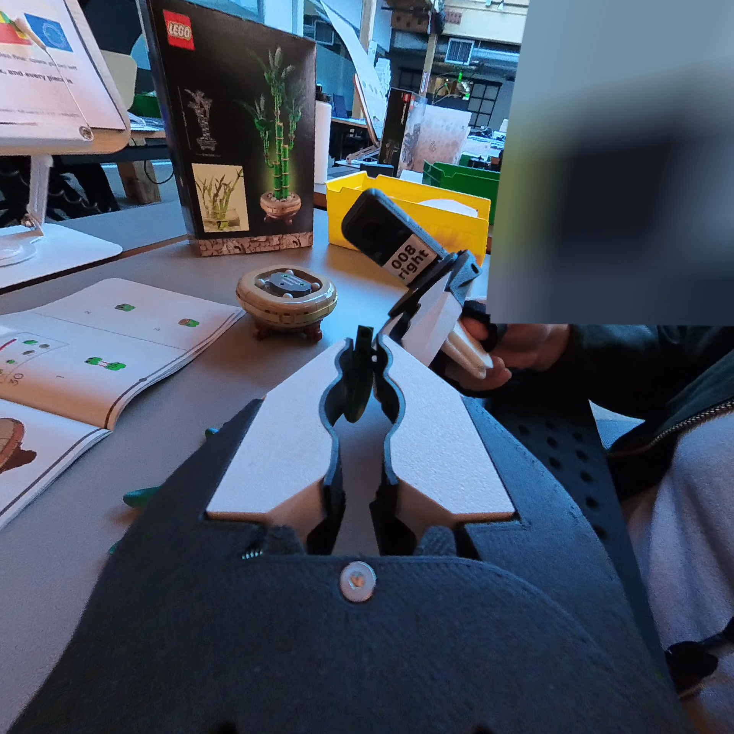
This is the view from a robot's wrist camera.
Prompt: The spot at (x=569, y=538) and the spot at (x=112, y=348): which is further from the camera?
Response: the spot at (x=112, y=348)

Prompt: Is the spot at (x=67, y=351) at a shallower depth than the spot at (x=479, y=166)? (yes/no)
Response: yes

Prompt: depth from camera for the spot at (x=710, y=540)
(Unit: m)
Response: roughly 0.183 metres

